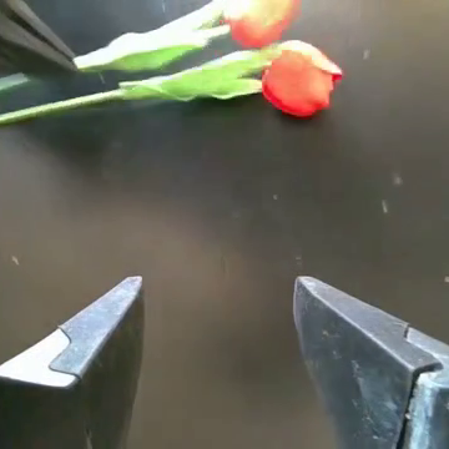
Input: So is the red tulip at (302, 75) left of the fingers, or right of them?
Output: right
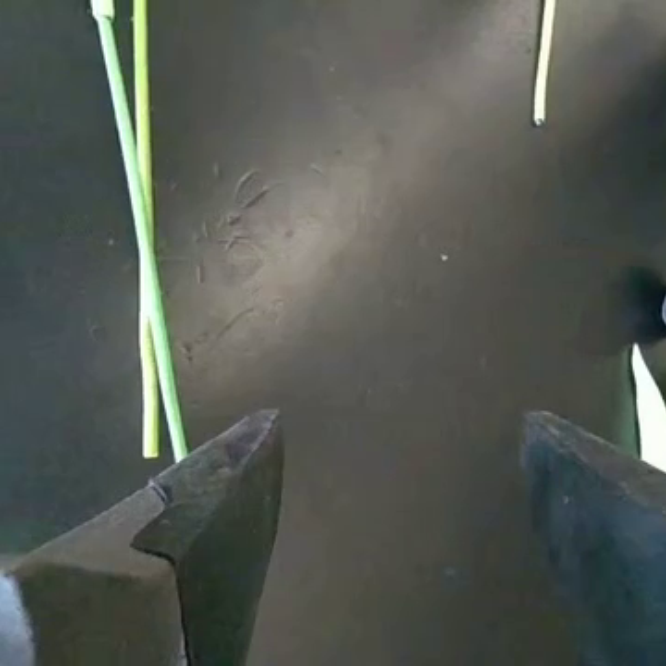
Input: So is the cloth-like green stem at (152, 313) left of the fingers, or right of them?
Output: left
